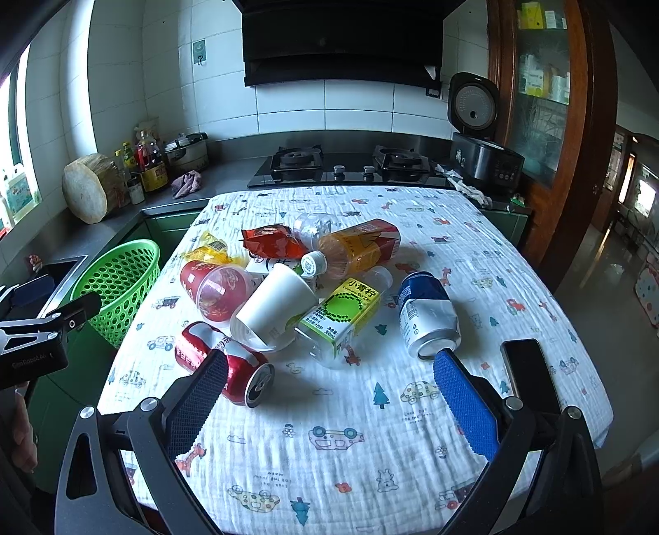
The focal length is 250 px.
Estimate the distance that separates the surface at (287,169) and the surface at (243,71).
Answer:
approx 23.6 in
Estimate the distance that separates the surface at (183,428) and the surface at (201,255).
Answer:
approx 14.9 in
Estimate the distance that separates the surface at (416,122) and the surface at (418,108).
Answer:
approx 3.1 in
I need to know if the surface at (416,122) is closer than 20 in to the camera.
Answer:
nope
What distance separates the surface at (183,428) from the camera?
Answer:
2.6 in or so.
